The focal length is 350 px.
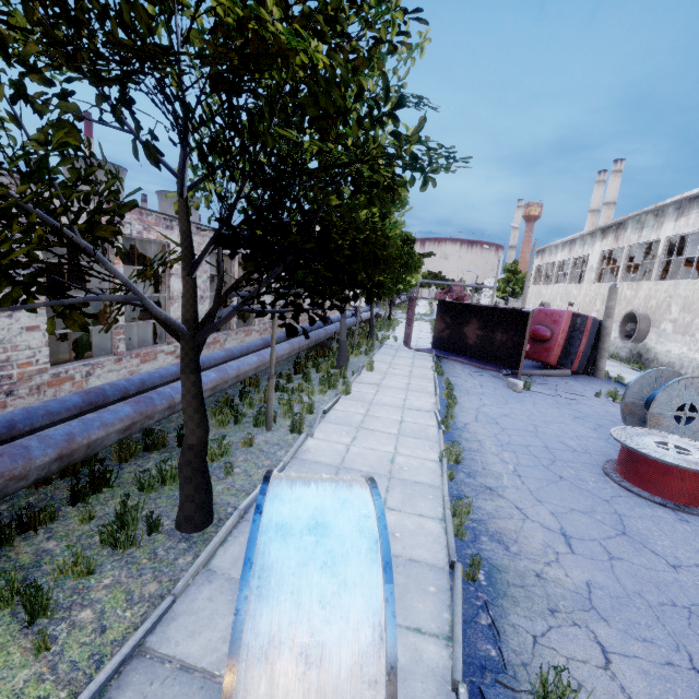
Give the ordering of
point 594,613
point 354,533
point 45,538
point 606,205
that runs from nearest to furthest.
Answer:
point 354,533, point 594,613, point 45,538, point 606,205

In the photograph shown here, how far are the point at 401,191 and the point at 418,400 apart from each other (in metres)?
7.98

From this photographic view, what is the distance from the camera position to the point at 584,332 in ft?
57.1

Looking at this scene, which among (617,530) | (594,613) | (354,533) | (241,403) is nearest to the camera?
(354,533)

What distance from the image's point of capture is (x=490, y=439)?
897 centimetres

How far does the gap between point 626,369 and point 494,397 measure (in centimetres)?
1405

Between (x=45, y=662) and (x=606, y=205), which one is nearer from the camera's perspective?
(x=45, y=662)

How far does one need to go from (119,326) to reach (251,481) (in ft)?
19.8

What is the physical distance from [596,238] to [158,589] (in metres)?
36.8

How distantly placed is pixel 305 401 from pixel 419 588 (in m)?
6.67

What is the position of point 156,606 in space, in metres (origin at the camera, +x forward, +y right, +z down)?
(3.77, -2.08, 2.78)

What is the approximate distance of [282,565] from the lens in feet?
6.85

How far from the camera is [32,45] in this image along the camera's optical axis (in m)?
2.49

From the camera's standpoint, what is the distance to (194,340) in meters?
4.57

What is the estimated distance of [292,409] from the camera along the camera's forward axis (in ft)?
29.6

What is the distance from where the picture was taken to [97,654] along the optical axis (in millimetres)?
3264

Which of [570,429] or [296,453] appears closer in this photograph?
[296,453]

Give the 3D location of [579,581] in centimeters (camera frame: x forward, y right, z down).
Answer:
(466, 307, 309)

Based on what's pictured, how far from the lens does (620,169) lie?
7112 cm

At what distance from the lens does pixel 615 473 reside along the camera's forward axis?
303 inches

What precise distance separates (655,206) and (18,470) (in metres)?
30.5

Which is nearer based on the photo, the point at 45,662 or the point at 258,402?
the point at 45,662

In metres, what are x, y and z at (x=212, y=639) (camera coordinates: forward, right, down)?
(3.46, -1.36, 2.87)
